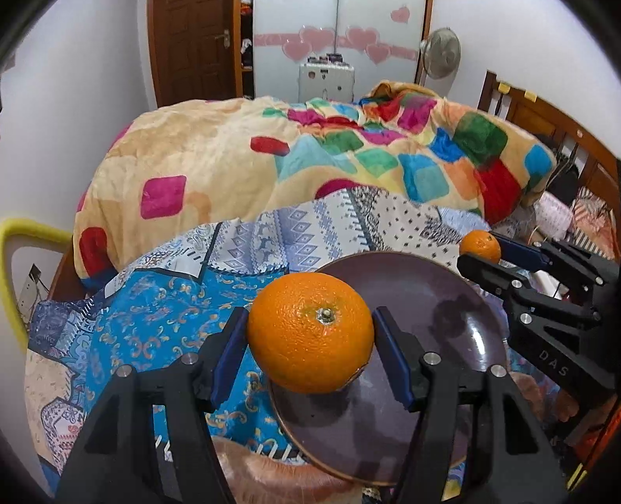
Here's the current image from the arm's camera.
Prompt: In this picture, how far from the camera is the point at [267, 384]? (in cm) Just the number.
Response: 13.7

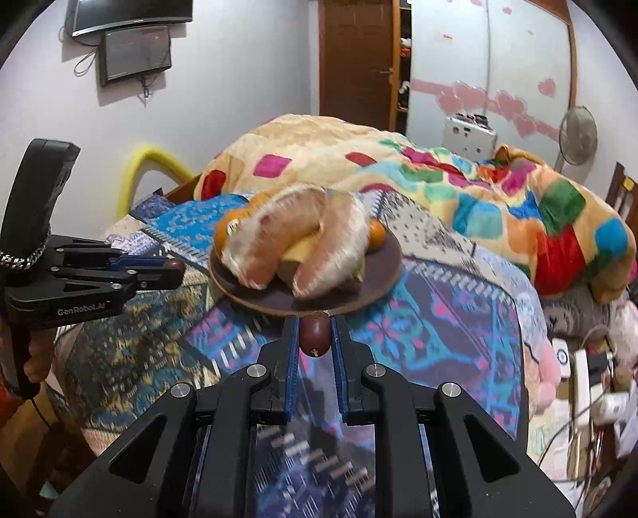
Prompt: In this picture, how far from the camera is the point at [478, 156]? (in cm) Just the number.
Response: 119.1

